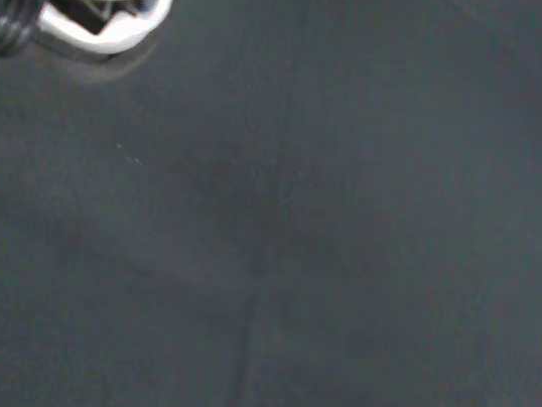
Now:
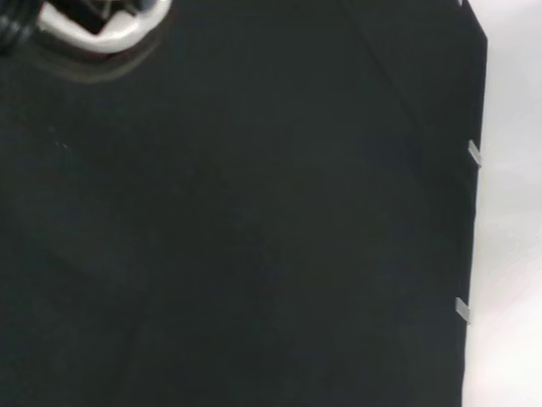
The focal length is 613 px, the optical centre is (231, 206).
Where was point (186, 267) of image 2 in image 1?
[288, 259]
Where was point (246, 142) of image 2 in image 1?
[325, 120]
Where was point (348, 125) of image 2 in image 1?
[437, 79]
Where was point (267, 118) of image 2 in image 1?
[343, 91]
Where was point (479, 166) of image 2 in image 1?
out of view
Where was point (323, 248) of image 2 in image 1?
[438, 214]
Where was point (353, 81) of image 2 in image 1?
[432, 32]
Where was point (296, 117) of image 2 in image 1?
[376, 83]
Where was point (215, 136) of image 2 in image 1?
[290, 120]
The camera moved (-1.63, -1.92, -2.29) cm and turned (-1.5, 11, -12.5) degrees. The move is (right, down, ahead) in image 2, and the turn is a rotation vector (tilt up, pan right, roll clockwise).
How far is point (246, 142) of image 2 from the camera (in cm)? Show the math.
In image 1: (325, 120)
Lens distortion: small
Without the rotation = (325, 120) rotated by (1.5, -11, 12.5) degrees = (226, 114)
Shift in y = 114 − 142 = -28 px
Pixels from centre = 114 − 206 = -92 px
Depth = (focal length × move down − pixels from centre × move ahead) ÷ shift = (613 × (-1.92) − (-92) × (-2.29)) ÷ (-28) = (-1176.96 − 210.68) ÷ (-28) = -1387.64 ÷ (-28) = 49.6 cm
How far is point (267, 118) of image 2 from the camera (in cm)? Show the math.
In image 1: (343, 91)
Lens distortion: small
Without the rotation = (343, 91) rotated by (1.5, -11, 12.5) degrees = (249, 91)
Shift in y = 91 − 118 = -27 px
Pixels from centre = 91 − 206 = -115 px
Depth = (focal length × move down − pixels from centre × move ahead) ÷ shift = (613 × (-1.92) − (-115) × (-2.29)) ÷ (-27) = (-1176.96 − 263.35) ÷ (-27) = -1440.31 ÷ (-27) = 53.3 cm
